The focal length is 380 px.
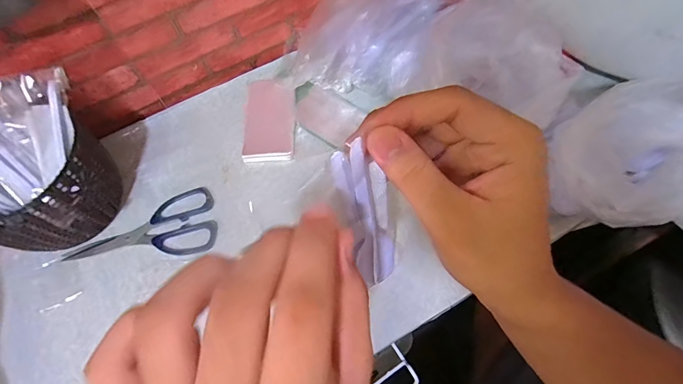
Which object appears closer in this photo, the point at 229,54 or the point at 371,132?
the point at 371,132

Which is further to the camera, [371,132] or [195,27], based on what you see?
[195,27]

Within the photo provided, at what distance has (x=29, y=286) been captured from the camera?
1.448ft

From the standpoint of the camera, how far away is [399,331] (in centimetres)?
40.9

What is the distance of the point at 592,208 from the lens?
41.4cm

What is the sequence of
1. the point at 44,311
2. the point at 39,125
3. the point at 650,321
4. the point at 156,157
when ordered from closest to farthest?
1. the point at 39,125
2. the point at 44,311
3. the point at 156,157
4. the point at 650,321

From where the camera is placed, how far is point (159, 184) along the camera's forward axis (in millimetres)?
494

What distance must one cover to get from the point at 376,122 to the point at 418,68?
324 millimetres

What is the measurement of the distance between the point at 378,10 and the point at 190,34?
23.8 centimetres

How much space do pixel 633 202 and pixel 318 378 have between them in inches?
17.28

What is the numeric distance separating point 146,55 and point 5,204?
0.741 feet

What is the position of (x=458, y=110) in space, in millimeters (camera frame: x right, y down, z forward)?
(53, -37, 174)

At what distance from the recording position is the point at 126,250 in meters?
0.46

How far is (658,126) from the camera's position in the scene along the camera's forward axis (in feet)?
1.43

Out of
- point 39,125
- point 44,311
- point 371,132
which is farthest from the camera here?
point 44,311

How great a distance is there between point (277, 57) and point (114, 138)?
0.25m

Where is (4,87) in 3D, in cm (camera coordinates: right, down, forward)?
(-31.9, -9.9, 36.0)

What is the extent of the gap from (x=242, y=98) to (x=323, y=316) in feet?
1.57

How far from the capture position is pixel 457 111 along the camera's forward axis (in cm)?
17.4

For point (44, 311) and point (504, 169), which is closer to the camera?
point (504, 169)

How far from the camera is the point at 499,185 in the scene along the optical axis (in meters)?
0.18

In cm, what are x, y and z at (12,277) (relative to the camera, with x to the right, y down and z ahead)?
(-38.8, 10.1, 44.8)

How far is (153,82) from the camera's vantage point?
0.50 metres
